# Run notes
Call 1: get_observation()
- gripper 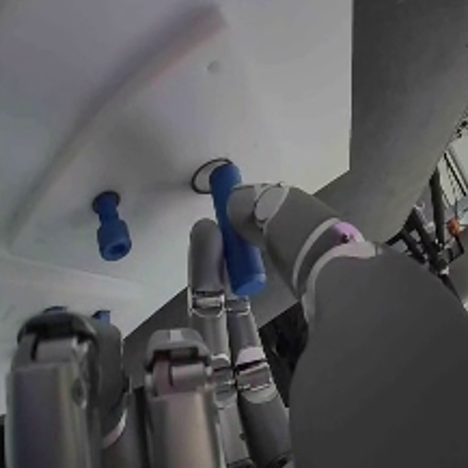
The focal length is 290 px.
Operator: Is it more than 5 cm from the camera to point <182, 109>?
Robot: Yes.
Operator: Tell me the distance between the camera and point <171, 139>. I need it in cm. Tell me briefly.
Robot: Roughly 11.4 cm.
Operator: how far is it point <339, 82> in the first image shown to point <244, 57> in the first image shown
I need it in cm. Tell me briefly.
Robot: approx 6.1 cm
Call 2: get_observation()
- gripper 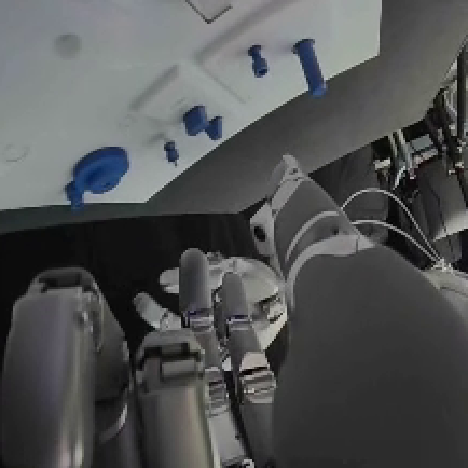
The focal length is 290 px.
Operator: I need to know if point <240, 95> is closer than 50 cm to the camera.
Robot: Yes.
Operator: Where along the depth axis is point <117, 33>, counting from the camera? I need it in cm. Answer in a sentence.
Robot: Point <117, 33> sits about 17.3 cm away.
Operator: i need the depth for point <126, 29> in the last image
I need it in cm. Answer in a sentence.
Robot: Point <126, 29> in the last image sits about 17.3 cm away.
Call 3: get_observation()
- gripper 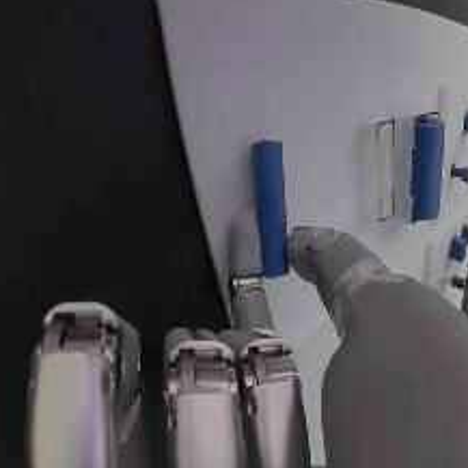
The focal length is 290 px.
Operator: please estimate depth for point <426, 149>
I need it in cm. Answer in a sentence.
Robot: I'd say 16.5 cm.
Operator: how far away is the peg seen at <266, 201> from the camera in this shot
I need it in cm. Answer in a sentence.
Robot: It's about 13.2 cm away.
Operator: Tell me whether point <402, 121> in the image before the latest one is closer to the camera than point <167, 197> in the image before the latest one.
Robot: No.
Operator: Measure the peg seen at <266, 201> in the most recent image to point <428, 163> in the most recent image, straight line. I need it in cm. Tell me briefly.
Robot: Close to 12.5 cm.
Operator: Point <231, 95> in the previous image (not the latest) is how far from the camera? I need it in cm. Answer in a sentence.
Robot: I'd say 29.9 cm.
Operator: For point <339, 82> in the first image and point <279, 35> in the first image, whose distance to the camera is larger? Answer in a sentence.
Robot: Point <339, 82> in the first image is deeper.
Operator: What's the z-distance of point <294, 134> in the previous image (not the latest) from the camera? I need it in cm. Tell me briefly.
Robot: Maybe 48.7 cm.
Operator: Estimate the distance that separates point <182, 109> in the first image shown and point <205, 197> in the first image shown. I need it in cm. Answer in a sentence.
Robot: The distance is about 5.6 cm.
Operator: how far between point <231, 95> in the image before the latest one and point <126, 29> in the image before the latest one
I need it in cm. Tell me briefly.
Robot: Close to 14.3 cm.
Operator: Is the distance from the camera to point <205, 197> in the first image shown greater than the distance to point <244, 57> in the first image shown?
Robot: Yes.
